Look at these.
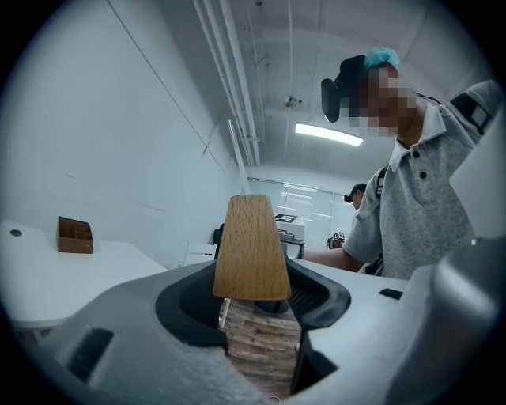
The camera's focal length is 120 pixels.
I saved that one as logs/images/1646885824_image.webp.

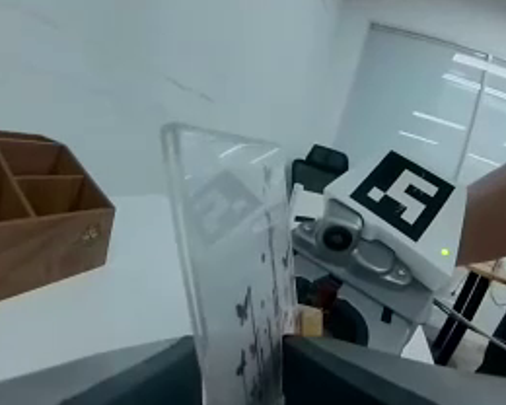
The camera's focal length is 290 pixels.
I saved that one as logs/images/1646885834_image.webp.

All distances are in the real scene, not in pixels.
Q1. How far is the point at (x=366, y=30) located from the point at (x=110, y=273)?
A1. around 254.7 cm

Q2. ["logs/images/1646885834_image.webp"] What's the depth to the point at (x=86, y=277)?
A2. around 26.4 cm

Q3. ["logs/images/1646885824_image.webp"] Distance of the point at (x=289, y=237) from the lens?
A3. around 19.4 cm

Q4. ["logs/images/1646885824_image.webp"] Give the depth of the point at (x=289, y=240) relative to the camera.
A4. around 19.1 cm

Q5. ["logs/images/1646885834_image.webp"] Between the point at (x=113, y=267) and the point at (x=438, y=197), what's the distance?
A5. around 31.0 cm

